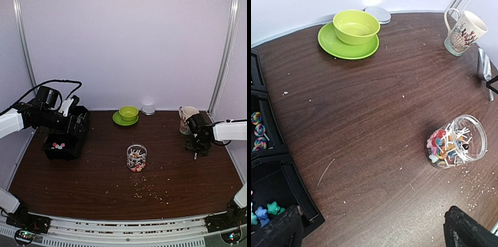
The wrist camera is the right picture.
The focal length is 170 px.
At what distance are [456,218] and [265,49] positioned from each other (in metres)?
0.467

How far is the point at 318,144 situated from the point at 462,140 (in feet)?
0.907

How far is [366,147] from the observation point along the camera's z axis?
1.043 ft

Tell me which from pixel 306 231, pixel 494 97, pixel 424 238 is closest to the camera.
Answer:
pixel 306 231

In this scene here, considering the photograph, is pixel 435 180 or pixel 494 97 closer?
pixel 435 180

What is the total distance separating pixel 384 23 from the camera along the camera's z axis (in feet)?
1.539

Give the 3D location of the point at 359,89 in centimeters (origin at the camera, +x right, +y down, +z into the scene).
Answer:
(-3.2, -7.2, 36.0)

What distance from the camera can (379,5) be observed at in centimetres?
48.3

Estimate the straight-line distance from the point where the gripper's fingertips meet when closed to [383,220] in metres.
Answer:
0.218

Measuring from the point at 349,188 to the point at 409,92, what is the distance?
247 millimetres

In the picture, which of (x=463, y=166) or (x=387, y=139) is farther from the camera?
(x=463, y=166)

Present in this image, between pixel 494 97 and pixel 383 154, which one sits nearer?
pixel 383 154

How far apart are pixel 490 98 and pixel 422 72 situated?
25.5 cm

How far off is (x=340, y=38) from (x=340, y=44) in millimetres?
18

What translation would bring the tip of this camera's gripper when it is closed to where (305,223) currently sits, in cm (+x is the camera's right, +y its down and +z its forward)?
(-9.9, 8.9, 11.8)

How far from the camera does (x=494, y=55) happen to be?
0.613 m

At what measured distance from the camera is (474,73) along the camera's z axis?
503 mm

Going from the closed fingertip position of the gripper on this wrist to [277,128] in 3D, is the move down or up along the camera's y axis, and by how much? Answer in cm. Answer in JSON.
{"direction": "up", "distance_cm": 4.9}

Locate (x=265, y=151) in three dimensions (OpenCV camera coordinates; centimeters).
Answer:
(-15.2, 3.8, 20.8)

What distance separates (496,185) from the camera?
367 millimetres

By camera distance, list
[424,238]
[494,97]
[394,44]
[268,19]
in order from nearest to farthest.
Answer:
[424,238] < [268,19] < [394,44] < [494,97]

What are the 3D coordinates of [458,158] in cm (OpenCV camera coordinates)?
(14.9, 6.1, 27.9)

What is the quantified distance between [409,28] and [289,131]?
468 millimetres

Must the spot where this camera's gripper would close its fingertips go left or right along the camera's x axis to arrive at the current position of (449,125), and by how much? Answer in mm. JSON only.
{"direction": "right", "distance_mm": 134}

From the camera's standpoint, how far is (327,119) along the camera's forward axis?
1.044ft

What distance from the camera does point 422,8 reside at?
58.1cm

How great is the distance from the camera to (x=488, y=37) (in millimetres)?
599
